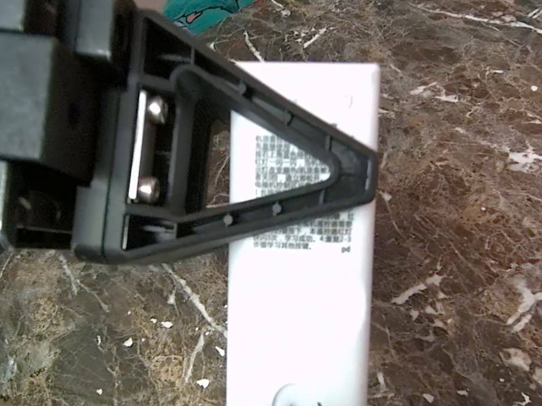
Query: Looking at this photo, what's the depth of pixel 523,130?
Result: 34.5cm
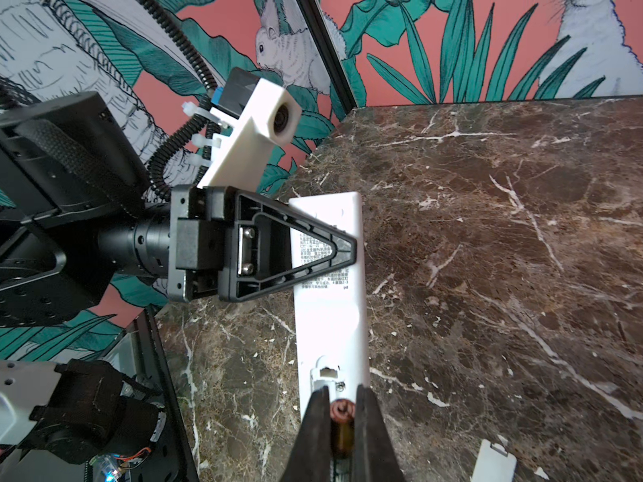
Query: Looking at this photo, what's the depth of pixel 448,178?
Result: 42.3cm
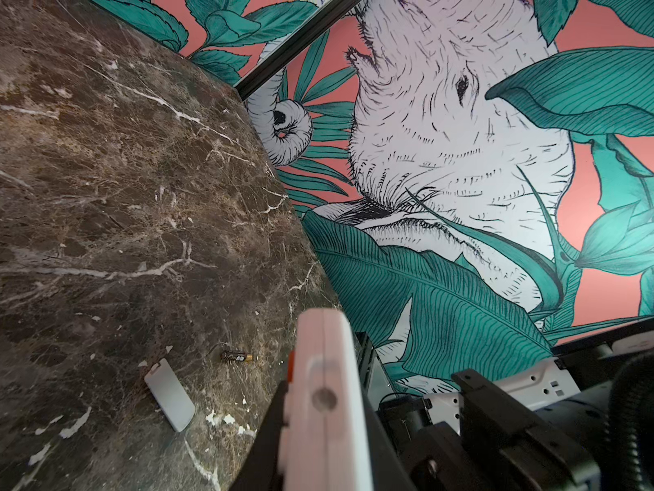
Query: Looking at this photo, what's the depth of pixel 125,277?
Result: 26.4cm
